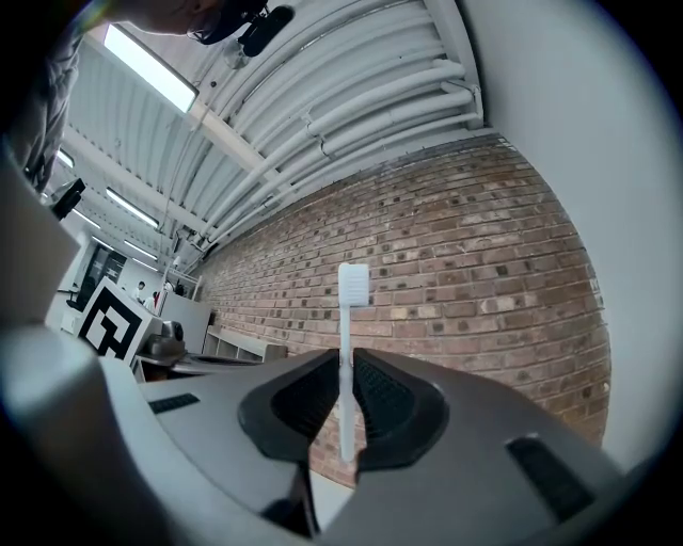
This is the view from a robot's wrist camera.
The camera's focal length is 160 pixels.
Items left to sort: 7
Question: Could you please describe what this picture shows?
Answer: A gripper holds a white toothbrush upright in a room with a brick wall, white ceiling pipes and bright strip lights.

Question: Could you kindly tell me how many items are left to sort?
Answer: 7 items

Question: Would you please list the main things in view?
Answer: Toothbrush, gripper, brick wall, pipes, ceiling lights, black-and-white marker

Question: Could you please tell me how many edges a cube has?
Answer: 12 edges

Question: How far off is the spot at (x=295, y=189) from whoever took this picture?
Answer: 119.0 centimetres or so.

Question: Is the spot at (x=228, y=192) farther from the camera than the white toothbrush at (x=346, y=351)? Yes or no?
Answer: Yes

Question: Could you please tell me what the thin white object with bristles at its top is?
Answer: A toothbrush

